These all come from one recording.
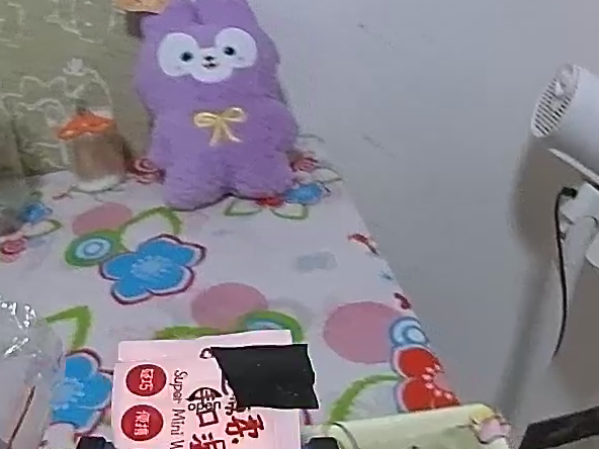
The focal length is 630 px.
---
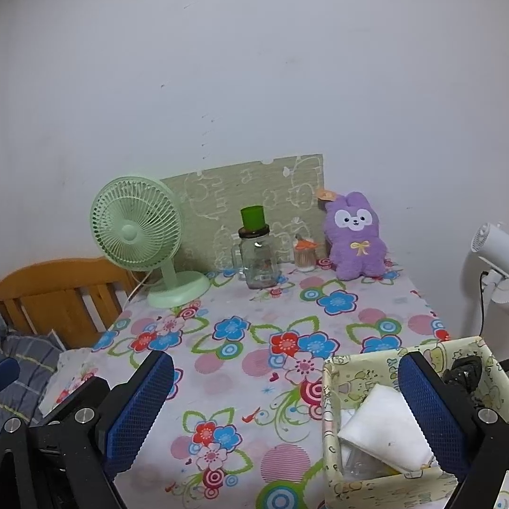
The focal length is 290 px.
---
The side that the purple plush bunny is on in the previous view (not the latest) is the left.
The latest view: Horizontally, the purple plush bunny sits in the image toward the right.
